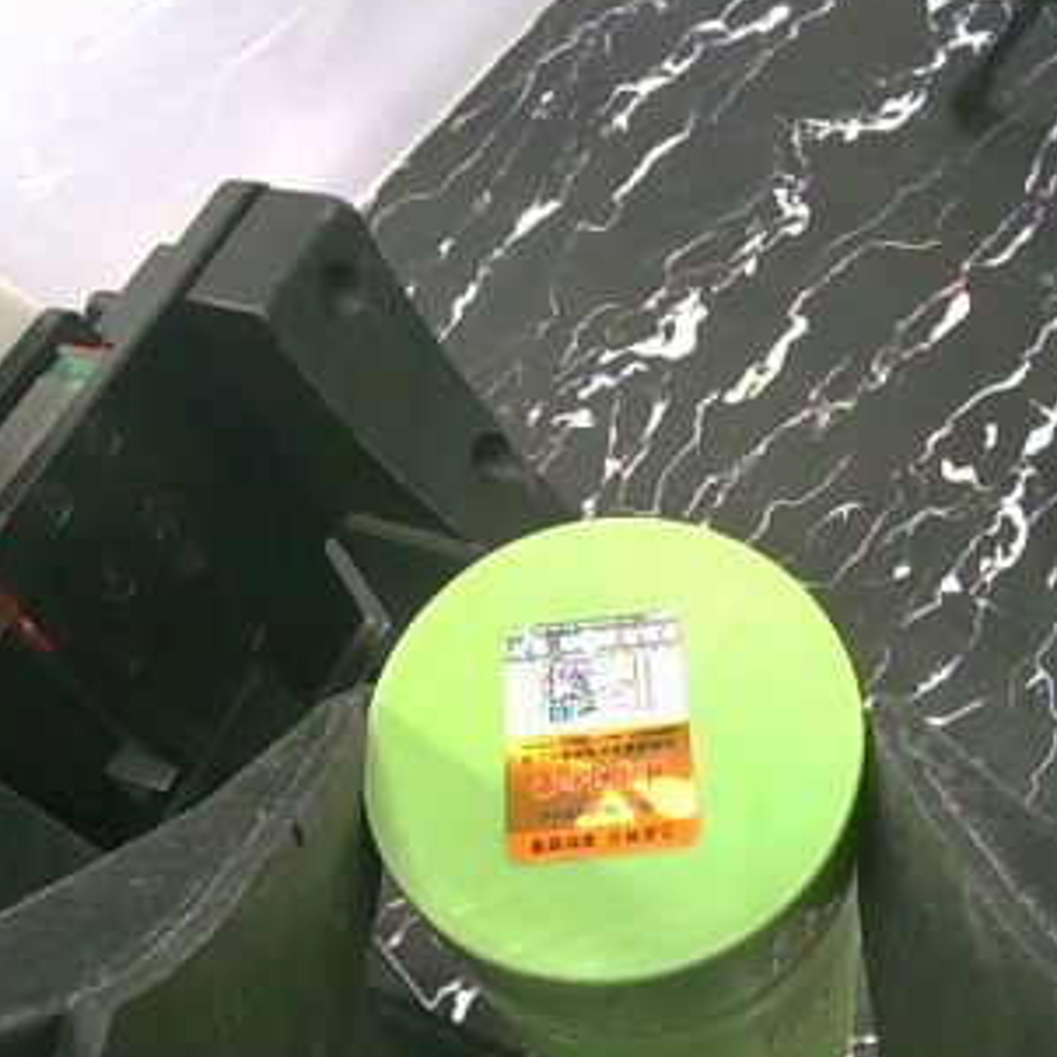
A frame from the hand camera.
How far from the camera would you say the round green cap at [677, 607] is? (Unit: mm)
139 mm

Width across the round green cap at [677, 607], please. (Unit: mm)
48 mm

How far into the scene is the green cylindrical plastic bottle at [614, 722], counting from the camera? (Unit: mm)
133 mm

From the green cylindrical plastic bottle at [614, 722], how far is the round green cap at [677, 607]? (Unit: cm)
1.4 cm

